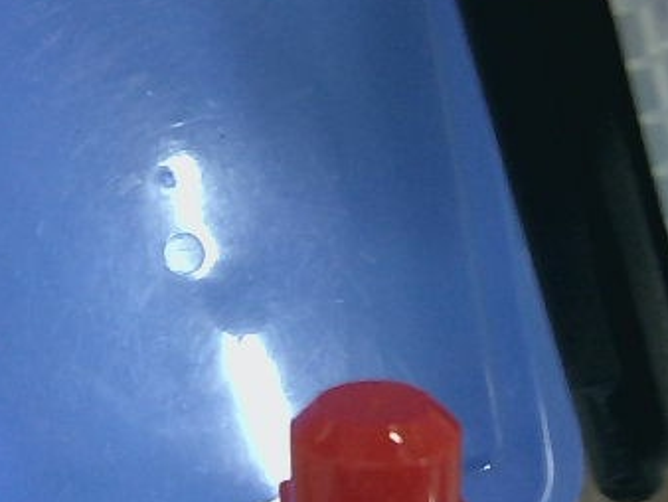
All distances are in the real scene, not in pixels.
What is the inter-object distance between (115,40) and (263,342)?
0.128m

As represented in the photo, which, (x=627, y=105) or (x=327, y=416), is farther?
(x=627, y=105)

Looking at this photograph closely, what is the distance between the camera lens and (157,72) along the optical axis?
0.336 m

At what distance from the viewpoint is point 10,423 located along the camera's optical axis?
14.28 inches

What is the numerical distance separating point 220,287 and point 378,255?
63 mm

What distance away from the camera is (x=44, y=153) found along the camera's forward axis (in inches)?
13.40

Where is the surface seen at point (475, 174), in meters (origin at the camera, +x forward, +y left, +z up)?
(0.349, -0.053, 0.029)

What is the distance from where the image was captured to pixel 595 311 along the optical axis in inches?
8.32

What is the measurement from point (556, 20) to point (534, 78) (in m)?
0.013

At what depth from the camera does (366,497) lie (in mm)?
127

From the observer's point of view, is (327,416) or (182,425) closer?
(327,416)

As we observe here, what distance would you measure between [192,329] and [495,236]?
12.3 cm

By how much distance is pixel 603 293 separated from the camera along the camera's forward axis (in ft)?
0.691

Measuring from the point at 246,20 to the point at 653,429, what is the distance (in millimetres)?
202

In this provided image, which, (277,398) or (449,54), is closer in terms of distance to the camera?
(449,54)

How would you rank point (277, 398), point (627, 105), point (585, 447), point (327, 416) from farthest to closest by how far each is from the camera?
point (277, 398) → point (585, 447) → point (627, 105) → point (327, 416)

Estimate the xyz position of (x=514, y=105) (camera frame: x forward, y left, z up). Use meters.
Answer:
(0.200, -0.039, 0.031)

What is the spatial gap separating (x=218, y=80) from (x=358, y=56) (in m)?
0.053

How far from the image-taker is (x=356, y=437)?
0.129 m

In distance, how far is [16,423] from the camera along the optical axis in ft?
1.190

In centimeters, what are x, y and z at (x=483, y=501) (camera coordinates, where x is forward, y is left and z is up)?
(36.9, -6.0, -10.0)

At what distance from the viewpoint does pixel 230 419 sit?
0.367 metres

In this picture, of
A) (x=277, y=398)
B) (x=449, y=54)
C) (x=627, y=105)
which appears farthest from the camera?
(x=277, y=398)
